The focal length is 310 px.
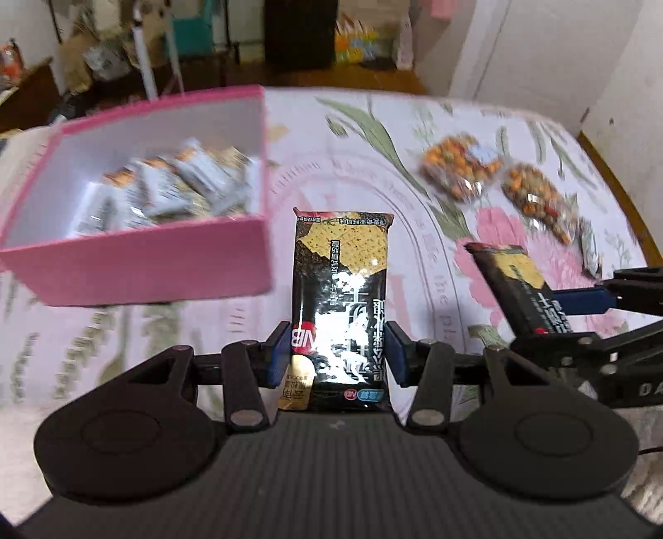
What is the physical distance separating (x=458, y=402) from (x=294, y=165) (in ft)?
1.097

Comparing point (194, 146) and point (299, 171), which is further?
point (299, 171)

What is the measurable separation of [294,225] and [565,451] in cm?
31.8

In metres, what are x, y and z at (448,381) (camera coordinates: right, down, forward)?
(0.032, 0.035, 0.077)

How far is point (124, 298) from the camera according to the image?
0.825ft

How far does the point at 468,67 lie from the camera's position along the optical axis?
112.3 cm

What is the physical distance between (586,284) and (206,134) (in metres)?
0.538

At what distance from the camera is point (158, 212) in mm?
250

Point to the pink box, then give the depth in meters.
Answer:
(137, 265), 0.215 meters

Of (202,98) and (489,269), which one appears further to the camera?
(202,98)

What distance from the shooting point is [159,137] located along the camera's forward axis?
322 millimetres

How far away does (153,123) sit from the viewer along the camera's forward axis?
304mm

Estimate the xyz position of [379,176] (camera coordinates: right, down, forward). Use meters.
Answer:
(0.058, -0.103, 0.387)

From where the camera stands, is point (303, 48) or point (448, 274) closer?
point (448, 274)

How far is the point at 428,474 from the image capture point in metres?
0.042

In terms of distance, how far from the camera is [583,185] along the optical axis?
0.433m

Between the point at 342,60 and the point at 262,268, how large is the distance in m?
1.660

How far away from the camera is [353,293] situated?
0.507ft
